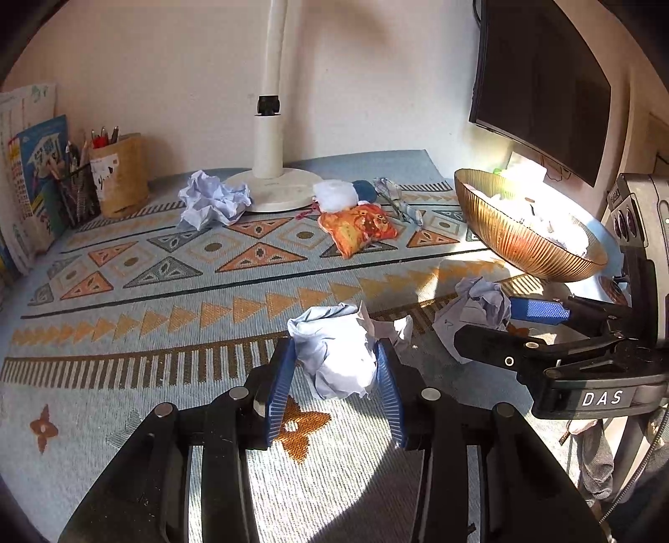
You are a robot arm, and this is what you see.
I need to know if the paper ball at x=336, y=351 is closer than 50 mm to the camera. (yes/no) No
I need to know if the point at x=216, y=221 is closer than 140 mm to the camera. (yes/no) No
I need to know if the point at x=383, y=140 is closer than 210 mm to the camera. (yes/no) No
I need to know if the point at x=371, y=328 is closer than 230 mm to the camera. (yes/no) Yes
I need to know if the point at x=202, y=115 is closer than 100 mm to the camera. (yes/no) No
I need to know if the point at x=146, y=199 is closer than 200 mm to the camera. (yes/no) No
